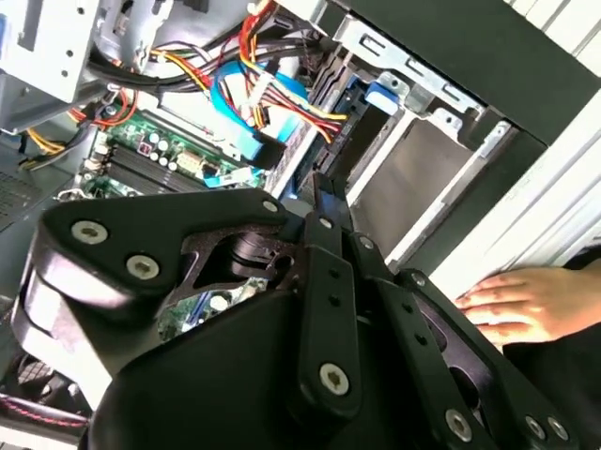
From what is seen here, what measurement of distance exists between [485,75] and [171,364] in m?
0.178

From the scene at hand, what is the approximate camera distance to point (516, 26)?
0.527 feet

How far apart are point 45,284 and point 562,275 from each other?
50.4cm

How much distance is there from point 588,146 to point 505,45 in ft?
0.924

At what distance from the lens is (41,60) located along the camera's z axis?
0.569 feet

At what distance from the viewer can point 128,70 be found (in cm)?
26.8

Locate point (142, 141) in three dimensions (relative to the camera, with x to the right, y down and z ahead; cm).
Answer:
(-14.5, -7.6, 34.1)

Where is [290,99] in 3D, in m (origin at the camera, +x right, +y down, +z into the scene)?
(-0.004, -0.063, 0.188)

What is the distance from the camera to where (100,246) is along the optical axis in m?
0.069

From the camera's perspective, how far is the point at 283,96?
186 millimetres

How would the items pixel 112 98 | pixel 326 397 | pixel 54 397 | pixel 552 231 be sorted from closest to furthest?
1. pixel 326 397
2. pixel 112 98
3. pixel 54 397
4. pixel 552 231

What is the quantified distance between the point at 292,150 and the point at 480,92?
0.109 meters

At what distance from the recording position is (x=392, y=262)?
0.744ft

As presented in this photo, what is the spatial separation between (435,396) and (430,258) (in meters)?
0.157

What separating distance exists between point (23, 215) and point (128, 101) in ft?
0.416

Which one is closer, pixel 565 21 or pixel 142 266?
pixel 142 266

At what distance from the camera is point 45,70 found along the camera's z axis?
0.175 meters

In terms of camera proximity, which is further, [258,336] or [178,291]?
[178,291]

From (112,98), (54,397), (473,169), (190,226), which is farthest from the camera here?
(54,397)

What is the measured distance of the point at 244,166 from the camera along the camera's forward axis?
1.187 feet

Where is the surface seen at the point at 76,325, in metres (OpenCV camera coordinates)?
(-0.040, 0.018, 0.066)

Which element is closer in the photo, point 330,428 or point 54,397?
point 330,428

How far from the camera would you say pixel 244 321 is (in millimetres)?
77
